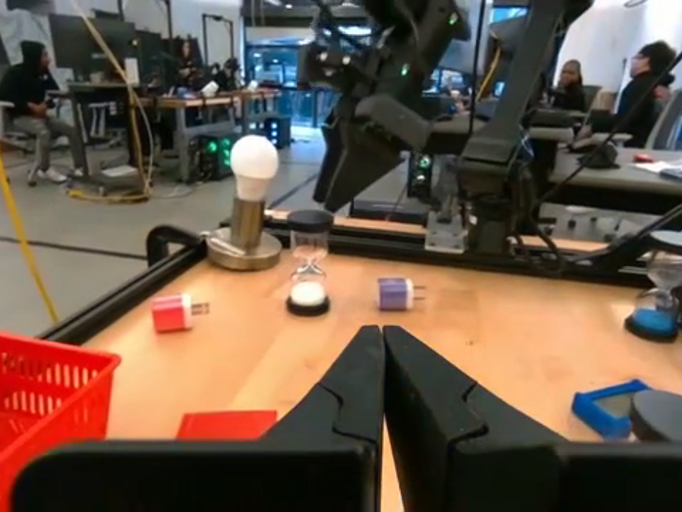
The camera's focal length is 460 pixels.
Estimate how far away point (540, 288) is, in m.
0.54
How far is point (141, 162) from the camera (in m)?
3.58
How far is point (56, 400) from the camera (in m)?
0.30
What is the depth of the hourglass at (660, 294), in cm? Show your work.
Actual size: about 10.2 cm
Edges: (646, 339), (681, 233)
Apparent size = sqrt((681 - 646)^2 + (339 - 233)^2) = 112 px
Distance from the camera = focal length * actual size / apparent size = 460 * 10.2 / 112 = 41.9 cm
